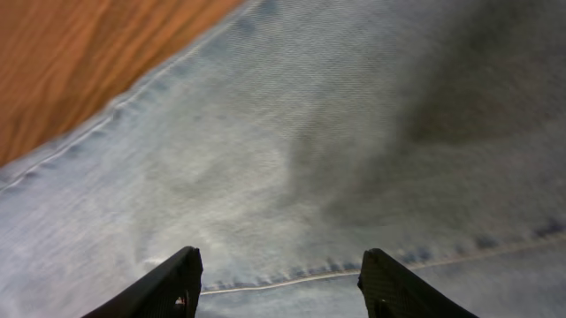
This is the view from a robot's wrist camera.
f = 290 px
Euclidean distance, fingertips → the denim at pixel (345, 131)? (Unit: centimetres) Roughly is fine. Roughly 7 centimetres.
